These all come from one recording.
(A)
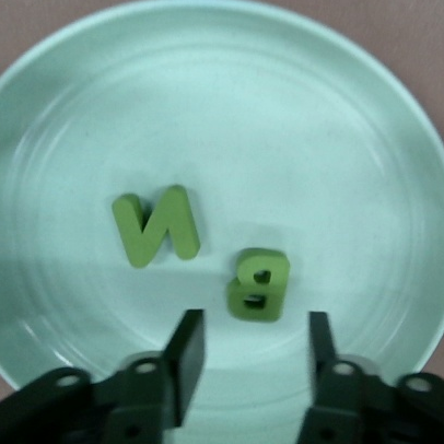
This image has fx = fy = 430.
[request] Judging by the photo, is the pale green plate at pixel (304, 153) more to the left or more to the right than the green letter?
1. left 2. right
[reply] 2.
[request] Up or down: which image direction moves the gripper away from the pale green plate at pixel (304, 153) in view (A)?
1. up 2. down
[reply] 2.
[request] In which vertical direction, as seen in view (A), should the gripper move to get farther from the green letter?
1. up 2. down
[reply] 2.
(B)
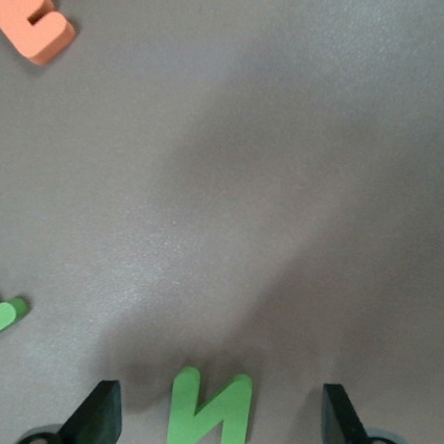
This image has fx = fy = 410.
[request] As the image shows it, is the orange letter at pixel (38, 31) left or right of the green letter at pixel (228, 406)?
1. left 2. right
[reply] 1.
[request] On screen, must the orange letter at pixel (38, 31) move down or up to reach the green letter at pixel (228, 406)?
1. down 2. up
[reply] 1.
